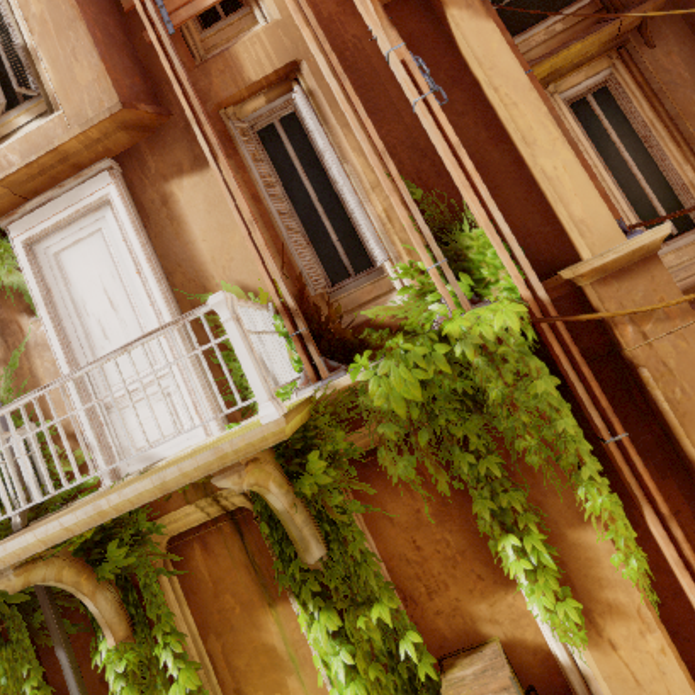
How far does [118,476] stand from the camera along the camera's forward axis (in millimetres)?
6327

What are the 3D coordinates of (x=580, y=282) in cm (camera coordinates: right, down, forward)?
(228, -69, 576)

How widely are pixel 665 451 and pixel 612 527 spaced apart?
3.69 feet

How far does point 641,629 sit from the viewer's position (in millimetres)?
5746

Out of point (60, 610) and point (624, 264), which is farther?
point (60, 610)

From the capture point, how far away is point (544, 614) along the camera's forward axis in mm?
5559

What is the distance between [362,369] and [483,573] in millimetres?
2437

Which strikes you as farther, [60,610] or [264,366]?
[60,610]

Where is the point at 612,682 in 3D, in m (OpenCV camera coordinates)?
(2.34, 2.99, 5.78)

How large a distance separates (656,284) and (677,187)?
3070 mm

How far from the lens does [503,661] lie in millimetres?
5728

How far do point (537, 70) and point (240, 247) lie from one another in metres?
4.63

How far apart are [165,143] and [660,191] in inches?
264

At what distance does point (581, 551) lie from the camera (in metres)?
5.76

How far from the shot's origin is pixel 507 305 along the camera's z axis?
215 inches

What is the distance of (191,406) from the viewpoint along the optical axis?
6.23 metres

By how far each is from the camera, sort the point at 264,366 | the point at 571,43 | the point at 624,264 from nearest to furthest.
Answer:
1. the point at 264,366
2. the point at 624,264
3. the point at 571,43

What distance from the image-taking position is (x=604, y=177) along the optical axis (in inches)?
302

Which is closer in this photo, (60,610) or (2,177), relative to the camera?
(2,177)

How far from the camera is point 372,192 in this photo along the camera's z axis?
617 cm

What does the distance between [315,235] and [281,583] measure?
391 cm

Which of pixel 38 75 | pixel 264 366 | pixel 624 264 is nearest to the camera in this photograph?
pixel 264 366

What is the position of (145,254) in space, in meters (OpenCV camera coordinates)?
(-2.42, -1.12, 6.13)
